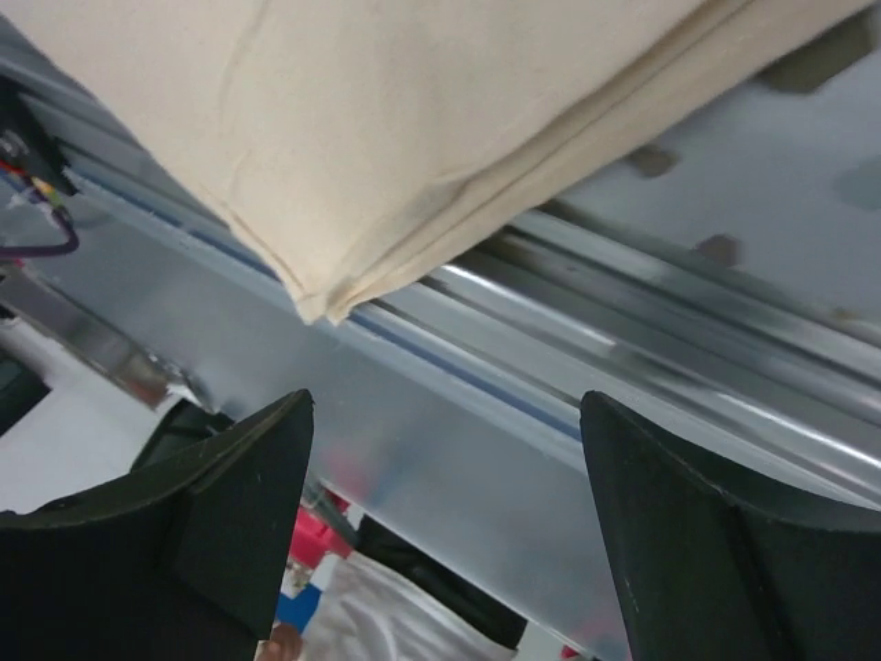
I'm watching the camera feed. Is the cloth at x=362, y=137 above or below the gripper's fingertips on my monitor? Above
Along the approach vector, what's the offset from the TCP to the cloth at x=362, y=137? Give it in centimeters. 4.5 cm
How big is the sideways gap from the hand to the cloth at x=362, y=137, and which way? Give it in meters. Left 0.021 m
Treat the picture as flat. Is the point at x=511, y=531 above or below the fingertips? Below
